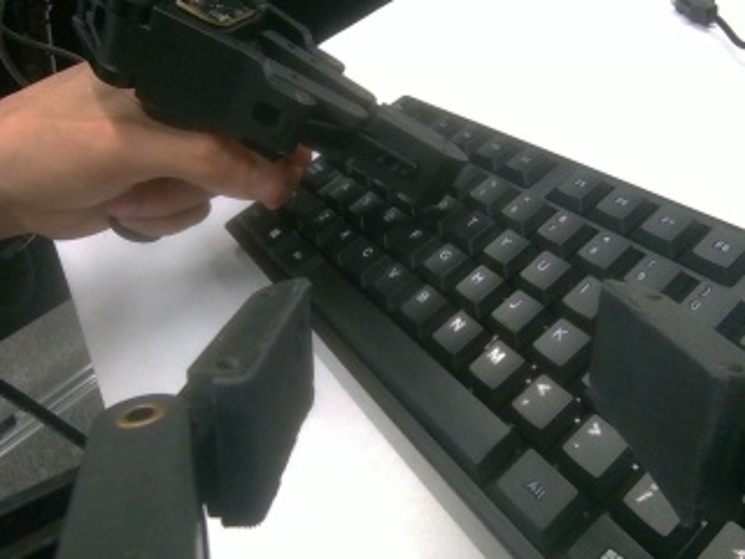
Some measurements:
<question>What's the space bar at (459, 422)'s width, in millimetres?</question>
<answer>Roughly 17 millimetres</answer>
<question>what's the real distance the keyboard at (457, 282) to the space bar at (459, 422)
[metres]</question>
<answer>Roughly 0.057 metres</answer>
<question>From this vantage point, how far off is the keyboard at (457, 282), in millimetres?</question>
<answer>Roughly 191 millimetres</answer>
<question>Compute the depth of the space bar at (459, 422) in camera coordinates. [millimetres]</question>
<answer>Roughly 152 millimetres</answer>
